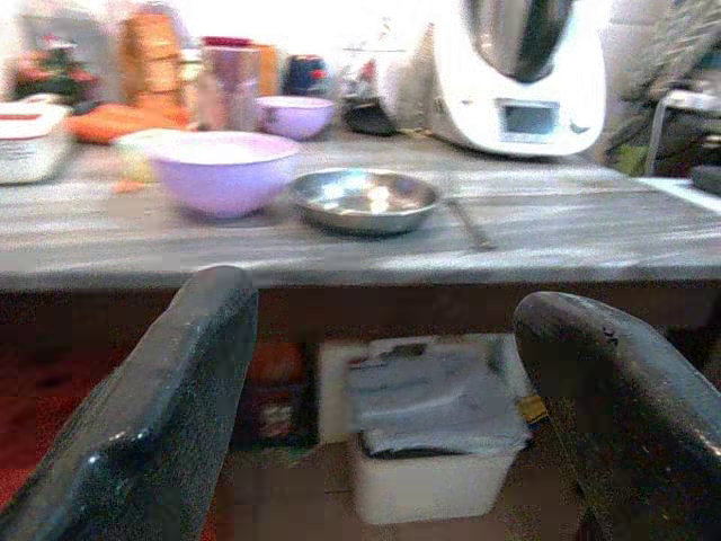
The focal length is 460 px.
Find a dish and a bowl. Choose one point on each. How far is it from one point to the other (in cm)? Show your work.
Dish: pixel (363, 200), depth ≈ 50.2 cm
Bowl: pixel (223, 168), depth ≈ 39.7 cm
Difference in the image plane ≈ 12.2 cm
Depth difference = 50.2 - 39.7 = 10.5 cm
Total distance = √(difference in the image plane² + depth difference²) = √(12.2² + 10.5²) = 16.1 cm
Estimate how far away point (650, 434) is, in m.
0.062
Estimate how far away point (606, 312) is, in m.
0.079
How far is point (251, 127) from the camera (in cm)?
65.0
